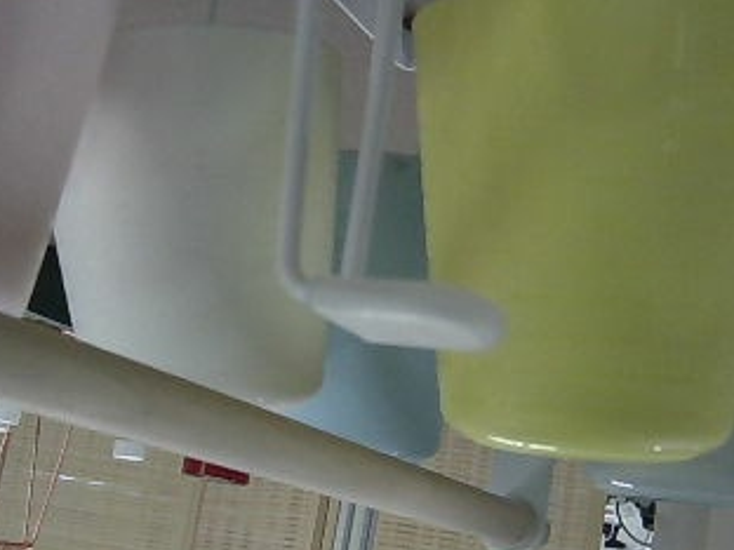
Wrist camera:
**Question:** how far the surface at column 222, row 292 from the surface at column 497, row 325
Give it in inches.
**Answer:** 4.3

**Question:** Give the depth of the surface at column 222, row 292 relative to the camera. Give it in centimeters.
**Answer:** 23.4

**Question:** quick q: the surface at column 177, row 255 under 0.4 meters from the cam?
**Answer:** yes

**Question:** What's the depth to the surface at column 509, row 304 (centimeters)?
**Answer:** 19.9

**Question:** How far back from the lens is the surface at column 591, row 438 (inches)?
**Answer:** 7.6

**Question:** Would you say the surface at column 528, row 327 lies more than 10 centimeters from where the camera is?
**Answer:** yes

